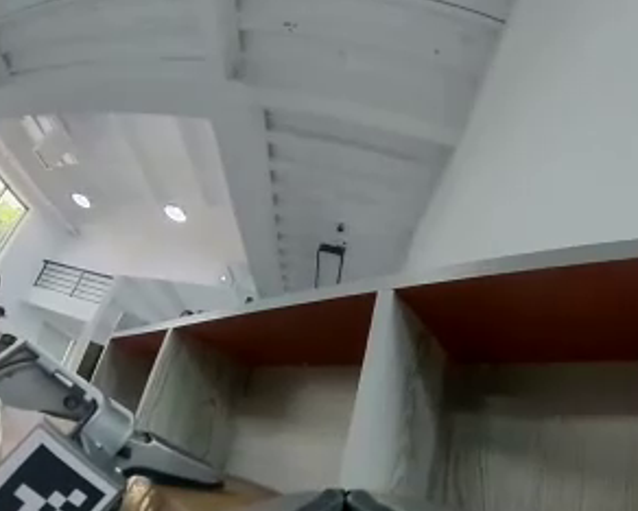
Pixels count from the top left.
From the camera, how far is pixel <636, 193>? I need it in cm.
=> 33.2cm
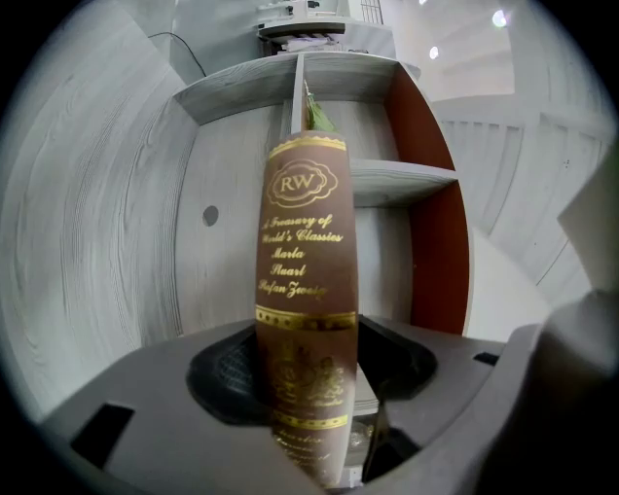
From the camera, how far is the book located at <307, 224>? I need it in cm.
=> 6.4cm
